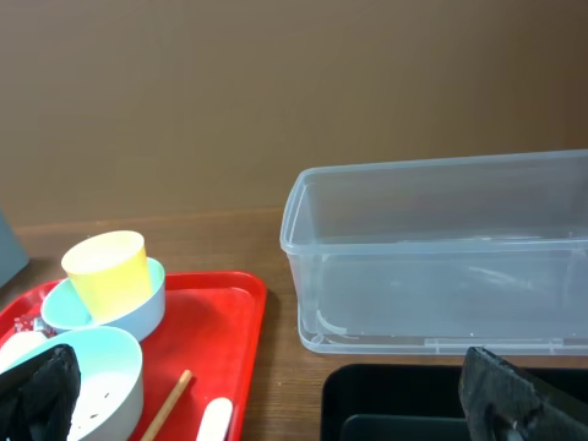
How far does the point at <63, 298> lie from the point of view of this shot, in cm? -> 37.8 centimeters
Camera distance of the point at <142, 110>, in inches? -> 22.7 inches
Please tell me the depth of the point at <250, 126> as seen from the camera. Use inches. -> 22.8 inches
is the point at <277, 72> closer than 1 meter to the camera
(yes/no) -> Yes
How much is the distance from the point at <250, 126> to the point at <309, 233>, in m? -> 0.213 meters
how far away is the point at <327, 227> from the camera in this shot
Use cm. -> 49.1 centimeters
